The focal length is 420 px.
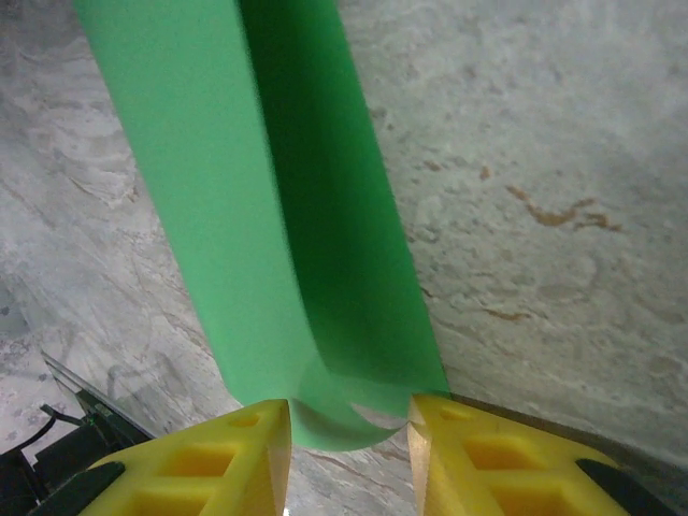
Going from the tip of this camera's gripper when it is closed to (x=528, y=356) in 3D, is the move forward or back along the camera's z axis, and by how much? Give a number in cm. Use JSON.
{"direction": "back", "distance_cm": 1.7}

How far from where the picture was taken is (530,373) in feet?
0.254

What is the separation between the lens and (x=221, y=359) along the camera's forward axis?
6.57 inches

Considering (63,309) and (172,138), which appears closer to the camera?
(172,138)

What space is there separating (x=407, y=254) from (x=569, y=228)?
0.101 feet

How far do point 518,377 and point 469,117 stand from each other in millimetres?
49

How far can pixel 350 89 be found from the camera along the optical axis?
78mm

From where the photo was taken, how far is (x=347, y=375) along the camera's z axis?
0.111m

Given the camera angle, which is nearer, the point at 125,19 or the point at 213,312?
the point at 125,19

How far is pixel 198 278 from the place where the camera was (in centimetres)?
15.2

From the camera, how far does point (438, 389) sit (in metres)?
0.094

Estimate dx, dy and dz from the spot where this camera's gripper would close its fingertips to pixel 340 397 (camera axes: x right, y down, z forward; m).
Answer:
(-0.003, 0.004, 0.025)

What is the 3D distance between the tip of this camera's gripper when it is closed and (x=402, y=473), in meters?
0.040

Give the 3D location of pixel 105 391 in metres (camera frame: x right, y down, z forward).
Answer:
(-0.230, 0.128, 0.400)

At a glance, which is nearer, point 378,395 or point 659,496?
point 659,496

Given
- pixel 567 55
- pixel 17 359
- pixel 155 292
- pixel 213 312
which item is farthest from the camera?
pixel 17 359

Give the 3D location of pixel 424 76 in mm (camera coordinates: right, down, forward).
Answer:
(13, -29, 68)

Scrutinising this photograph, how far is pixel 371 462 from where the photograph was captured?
5.05 inches

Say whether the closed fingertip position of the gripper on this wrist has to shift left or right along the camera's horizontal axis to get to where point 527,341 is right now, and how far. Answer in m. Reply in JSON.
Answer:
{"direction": "right", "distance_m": 0.032}

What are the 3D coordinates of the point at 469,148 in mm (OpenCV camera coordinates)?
(20, -18, 68)

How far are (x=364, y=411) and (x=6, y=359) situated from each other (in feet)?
2.324

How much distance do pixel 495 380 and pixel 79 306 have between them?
13.04 inches

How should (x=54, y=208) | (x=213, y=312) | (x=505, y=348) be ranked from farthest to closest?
(x=54, y=208) → (x=213, y=312) → (x=505, y=348)

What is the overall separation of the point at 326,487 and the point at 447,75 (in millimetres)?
149

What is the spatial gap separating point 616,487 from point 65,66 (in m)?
0.203

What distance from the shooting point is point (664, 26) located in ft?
0.154

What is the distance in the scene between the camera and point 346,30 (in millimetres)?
73
